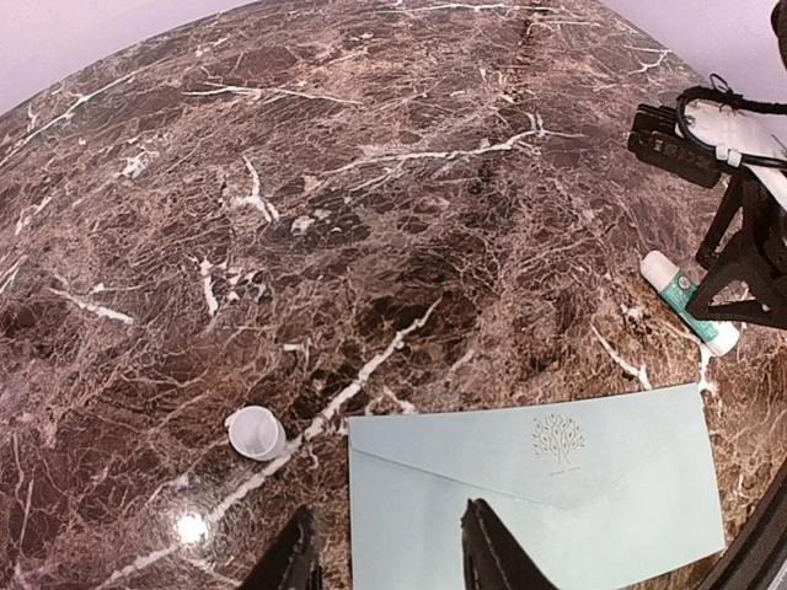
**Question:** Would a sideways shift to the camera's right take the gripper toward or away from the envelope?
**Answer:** toward

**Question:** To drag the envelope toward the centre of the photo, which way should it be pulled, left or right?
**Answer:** left

